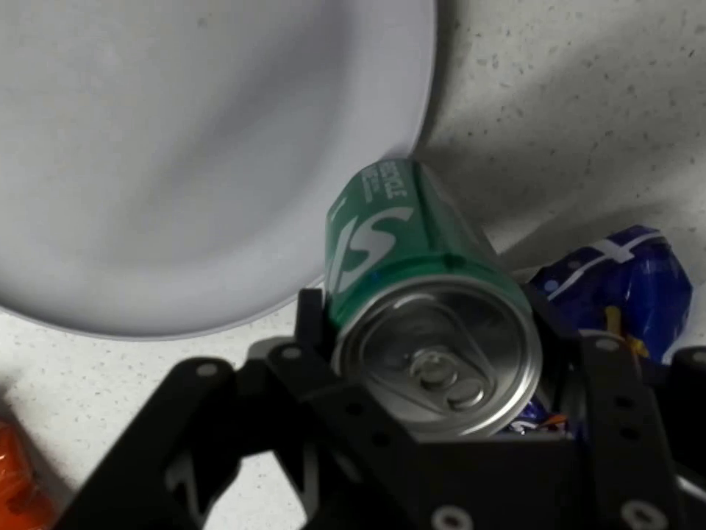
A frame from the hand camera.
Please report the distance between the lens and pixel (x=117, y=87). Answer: Close to 218 mm.
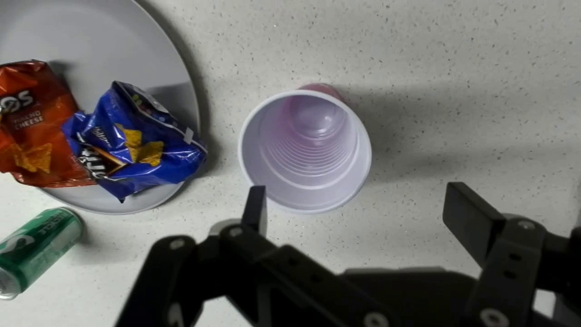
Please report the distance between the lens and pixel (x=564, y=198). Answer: Close to 341 mm.
